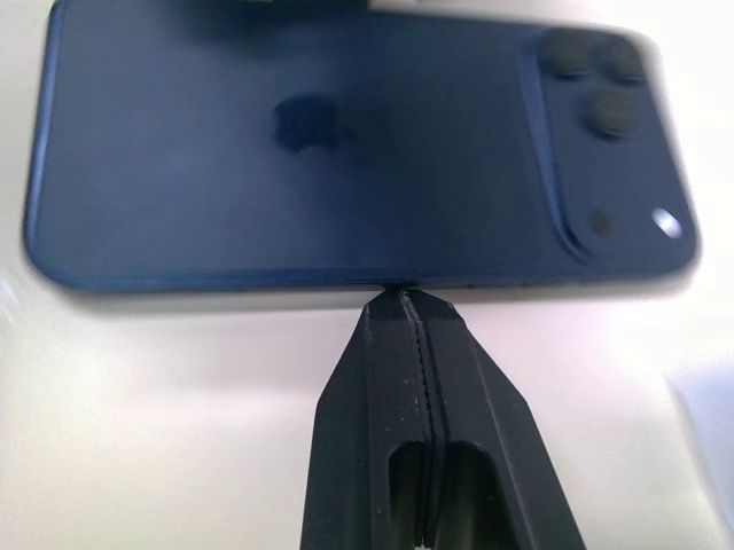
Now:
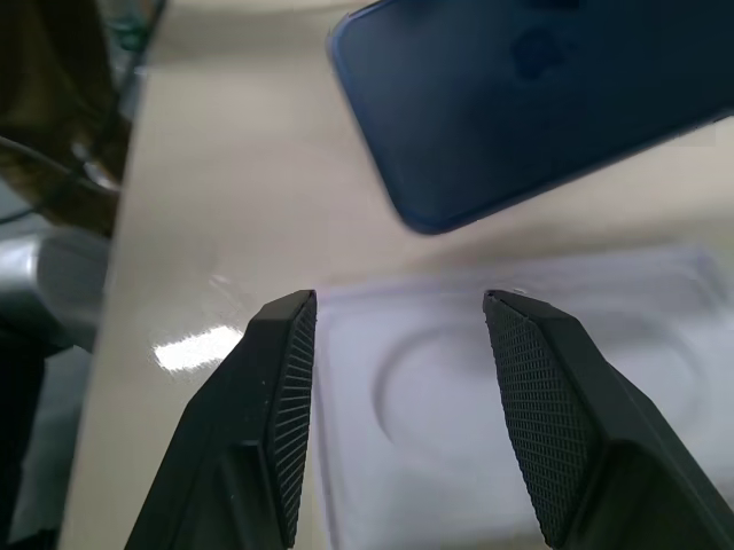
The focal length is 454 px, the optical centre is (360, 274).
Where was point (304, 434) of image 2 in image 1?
on the gripper
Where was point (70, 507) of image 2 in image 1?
out of view
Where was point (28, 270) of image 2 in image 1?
out of view
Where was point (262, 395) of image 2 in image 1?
on the gripper
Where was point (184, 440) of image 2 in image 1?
on the gripper
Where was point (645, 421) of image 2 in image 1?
on the gripper
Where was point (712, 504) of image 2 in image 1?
on the gripper
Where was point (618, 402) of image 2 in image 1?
on the gripper
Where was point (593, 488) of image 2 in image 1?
on the gripper
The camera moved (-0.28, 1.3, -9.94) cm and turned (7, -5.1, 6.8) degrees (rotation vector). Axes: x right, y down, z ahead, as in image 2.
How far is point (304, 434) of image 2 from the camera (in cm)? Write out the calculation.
Match in image 1: it moves with the camera, so can't triangulate
Depth by eye ~ 7.9 cm
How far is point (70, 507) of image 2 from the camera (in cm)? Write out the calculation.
Match in image 1: out of view, so can't triangulate
Depth by eye ~ 16.2 cm
